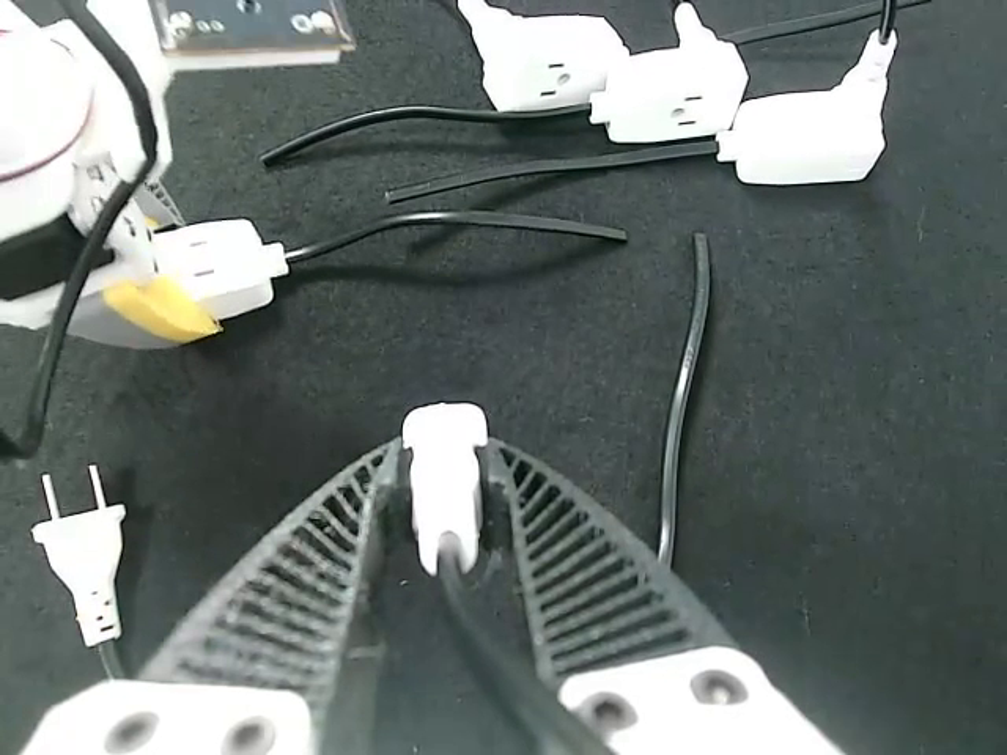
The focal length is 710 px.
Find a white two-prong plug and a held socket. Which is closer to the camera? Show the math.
White two-prong plug: pixel (444, 474), depth ~ 12.5 cm
Held socket: pixel (213, 268), depth ~ 23.9 cm
Compare the depths: 12.5 < 23.9
Answer: white two-prong plug
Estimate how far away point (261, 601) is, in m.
0.091
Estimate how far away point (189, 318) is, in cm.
22.4
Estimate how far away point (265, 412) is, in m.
0.240
